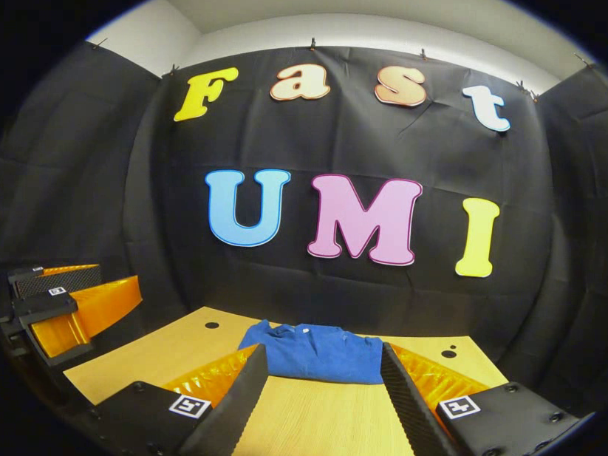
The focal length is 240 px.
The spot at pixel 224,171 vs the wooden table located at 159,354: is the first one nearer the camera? No
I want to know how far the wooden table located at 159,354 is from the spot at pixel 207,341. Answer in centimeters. About 17.5cm
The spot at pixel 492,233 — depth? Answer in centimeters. About 63.1cm
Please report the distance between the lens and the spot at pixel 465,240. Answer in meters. About 0.653m
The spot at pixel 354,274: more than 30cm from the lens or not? Yes
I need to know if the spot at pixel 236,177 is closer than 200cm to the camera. Yes
